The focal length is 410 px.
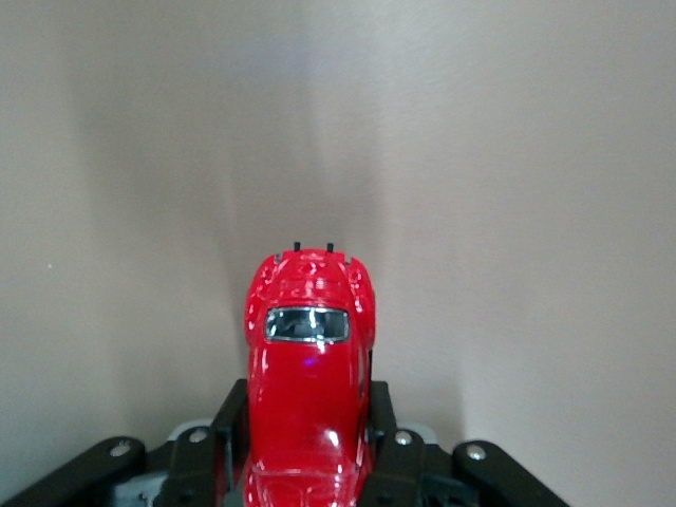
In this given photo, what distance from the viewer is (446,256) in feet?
0.712

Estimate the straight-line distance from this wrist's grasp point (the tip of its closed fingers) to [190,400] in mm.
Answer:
97

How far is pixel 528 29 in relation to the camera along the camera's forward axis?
0.200 meters

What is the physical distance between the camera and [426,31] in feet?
0.652

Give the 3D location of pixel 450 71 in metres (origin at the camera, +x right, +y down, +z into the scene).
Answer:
(0.055, -0.091, 0.202)

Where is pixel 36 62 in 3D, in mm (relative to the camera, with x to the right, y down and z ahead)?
(-147, -93, 196)

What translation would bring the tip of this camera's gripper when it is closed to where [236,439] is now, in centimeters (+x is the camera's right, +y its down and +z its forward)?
(-2.2, -0.1, -3.6)

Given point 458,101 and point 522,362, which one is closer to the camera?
point 458,101

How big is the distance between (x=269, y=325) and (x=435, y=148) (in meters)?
0.131

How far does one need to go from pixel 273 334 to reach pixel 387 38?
0.155 metres

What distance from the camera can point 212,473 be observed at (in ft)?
0.326

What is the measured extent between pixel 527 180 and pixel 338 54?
0.116 m

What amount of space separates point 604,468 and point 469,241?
162 mm

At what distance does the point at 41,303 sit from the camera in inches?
8.44

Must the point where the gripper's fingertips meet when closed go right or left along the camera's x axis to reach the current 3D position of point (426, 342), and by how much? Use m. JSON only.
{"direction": "right", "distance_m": 0.058}

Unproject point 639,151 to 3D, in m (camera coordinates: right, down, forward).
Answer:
(0.156, -0.054, 0.211)

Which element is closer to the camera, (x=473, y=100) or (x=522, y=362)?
(x=473, y=100)

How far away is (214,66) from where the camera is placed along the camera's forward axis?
0.199 m

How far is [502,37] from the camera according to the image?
20.0 centimetres

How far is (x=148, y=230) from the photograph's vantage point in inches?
8.29

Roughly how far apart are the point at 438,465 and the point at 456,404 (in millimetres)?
129

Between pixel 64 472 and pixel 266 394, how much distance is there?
54 millimetres

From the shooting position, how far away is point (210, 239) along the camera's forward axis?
0.212 meters

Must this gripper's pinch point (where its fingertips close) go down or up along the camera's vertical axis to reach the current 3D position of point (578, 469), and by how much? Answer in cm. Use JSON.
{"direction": "down", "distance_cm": 6.7}
